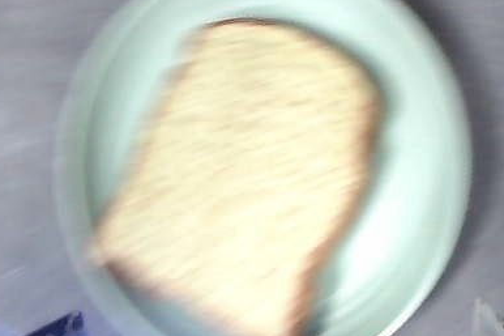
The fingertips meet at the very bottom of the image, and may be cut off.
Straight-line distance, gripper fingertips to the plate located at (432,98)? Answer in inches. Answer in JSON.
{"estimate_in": 5.6}
